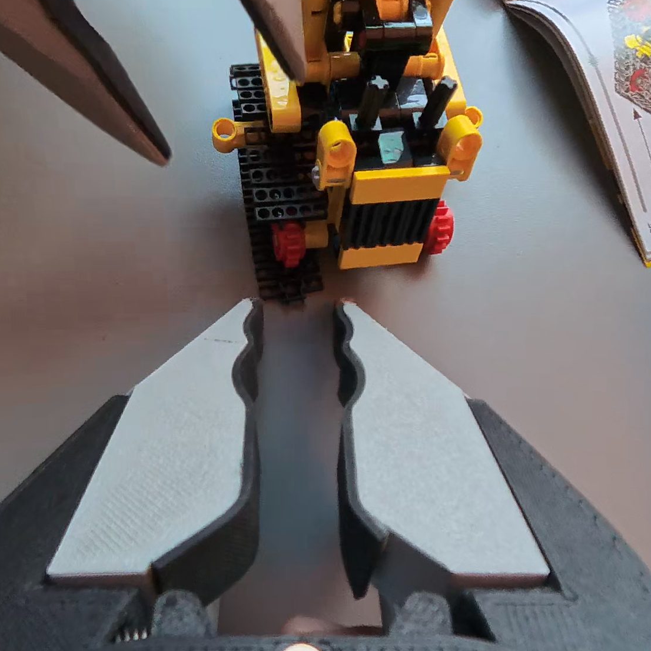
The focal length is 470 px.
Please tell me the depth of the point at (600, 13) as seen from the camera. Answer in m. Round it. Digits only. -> 0.19
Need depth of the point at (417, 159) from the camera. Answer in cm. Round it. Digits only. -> 12
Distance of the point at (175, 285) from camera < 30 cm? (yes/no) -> yes
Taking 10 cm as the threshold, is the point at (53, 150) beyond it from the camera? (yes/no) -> yes
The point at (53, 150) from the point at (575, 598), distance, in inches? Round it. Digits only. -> 7
